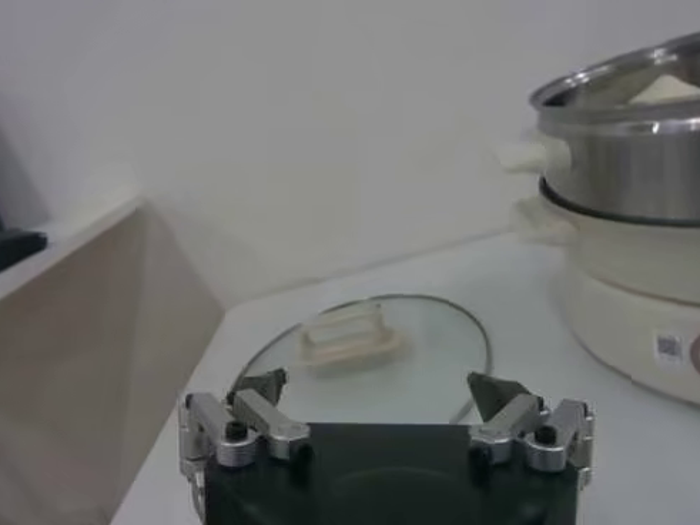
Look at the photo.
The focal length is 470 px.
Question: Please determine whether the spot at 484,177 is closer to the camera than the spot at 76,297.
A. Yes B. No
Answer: A

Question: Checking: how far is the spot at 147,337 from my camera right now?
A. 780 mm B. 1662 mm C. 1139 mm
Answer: A

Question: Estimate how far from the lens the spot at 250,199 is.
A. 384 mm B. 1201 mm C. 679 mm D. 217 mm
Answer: C

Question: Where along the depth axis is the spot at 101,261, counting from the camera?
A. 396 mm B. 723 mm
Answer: B

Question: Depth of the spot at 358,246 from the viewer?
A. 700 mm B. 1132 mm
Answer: A

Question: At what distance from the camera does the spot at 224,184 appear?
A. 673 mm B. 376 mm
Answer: A

